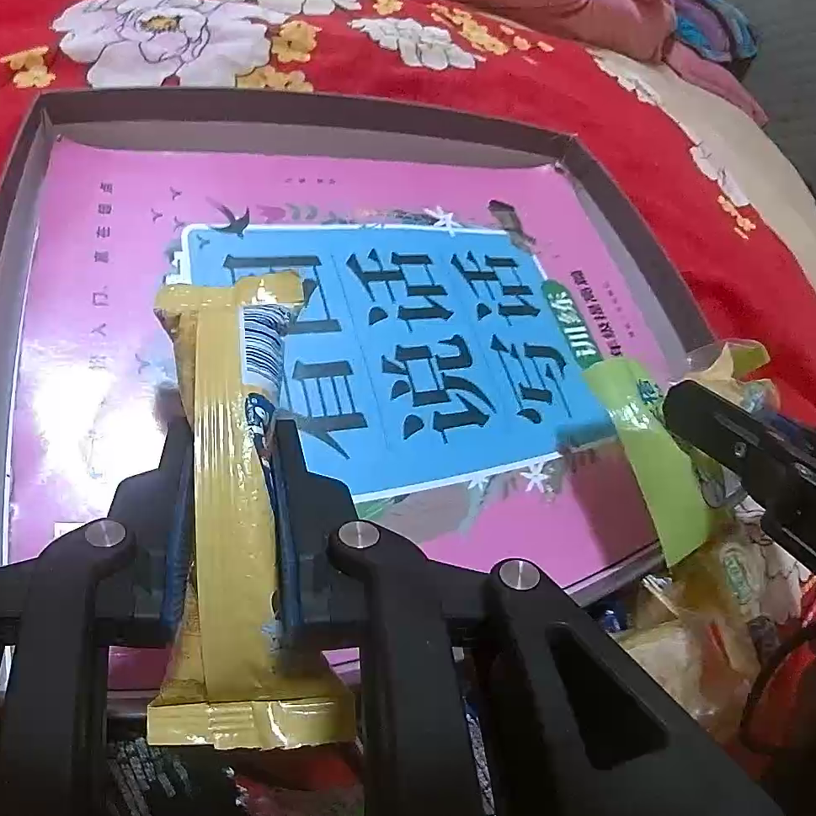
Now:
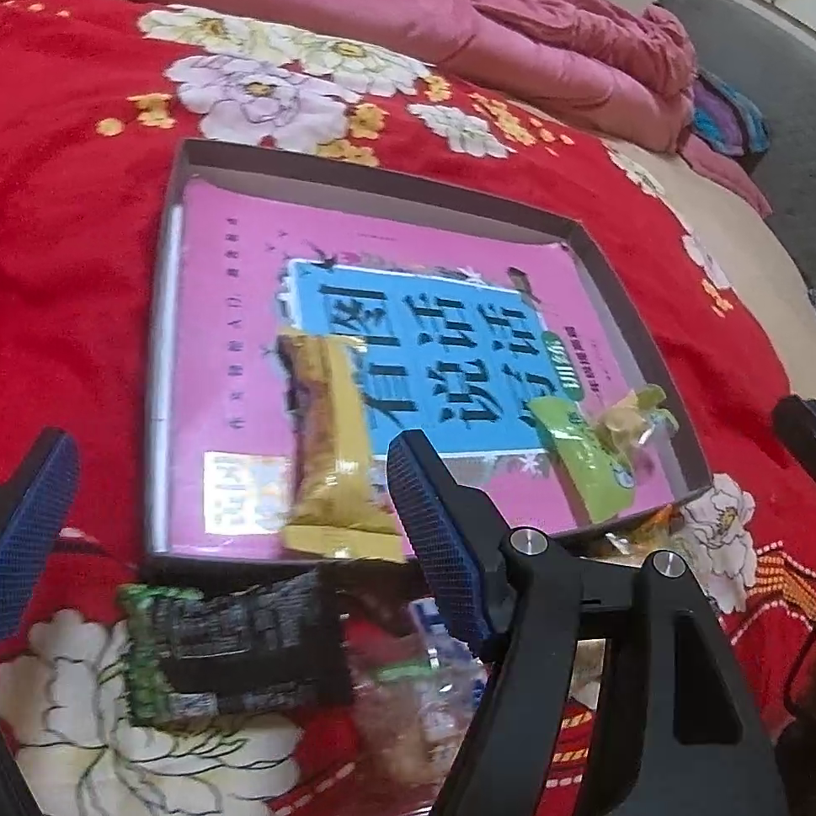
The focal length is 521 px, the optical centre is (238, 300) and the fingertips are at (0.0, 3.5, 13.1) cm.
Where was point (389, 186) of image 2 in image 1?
[325, 114]
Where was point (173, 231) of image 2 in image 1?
[12, 213]
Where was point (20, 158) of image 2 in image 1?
out of view
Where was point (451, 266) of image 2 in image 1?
[413, 208]
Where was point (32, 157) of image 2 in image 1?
out of view
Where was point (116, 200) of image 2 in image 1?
out of view
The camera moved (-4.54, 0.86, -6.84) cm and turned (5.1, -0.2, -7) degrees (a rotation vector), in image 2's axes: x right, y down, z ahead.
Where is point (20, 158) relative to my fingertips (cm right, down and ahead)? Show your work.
In image 1: out of view, so can't triangulate
Depth by eye ≈ 27.8 cm
Right of the camera ≈ -12.7 cm
Down from the camera ≈ -8.3 cm
From the fingertips = (right, down, depth) − fingertips = (-12.7, -8.3, 27.8) − (0.0, 3.5, 13.1) = (-12.7, -11.8, 14.7) cm
Between the fingers? no
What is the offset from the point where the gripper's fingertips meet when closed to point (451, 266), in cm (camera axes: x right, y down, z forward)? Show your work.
In image 1: (413, 208)
Lens distortion: too large to triangulate
Depth by eye ≈ 30.3 cm
Right of the camera ≈ 13.2 cm
Down from the camera ≈ -2.1 cm
From the fingertips = (right, down, depth) − fingertips = (13.2, -2.1, 30.3) − (0.0, 3.5, 13.1) = (13.2, -5.6, 17.2) cm
Between the fingers? no
